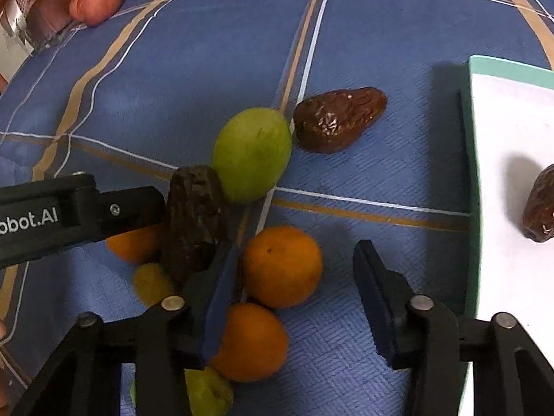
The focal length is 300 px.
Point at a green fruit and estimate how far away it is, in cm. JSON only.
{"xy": [253, 154], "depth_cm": 13.6}
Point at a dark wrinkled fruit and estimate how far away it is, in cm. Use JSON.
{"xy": [194, 221], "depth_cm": 12.2}
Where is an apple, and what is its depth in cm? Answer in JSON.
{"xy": [95, 2], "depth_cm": 31.1}
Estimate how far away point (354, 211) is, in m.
0.14
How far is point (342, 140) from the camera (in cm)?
14.6
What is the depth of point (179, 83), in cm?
21.4
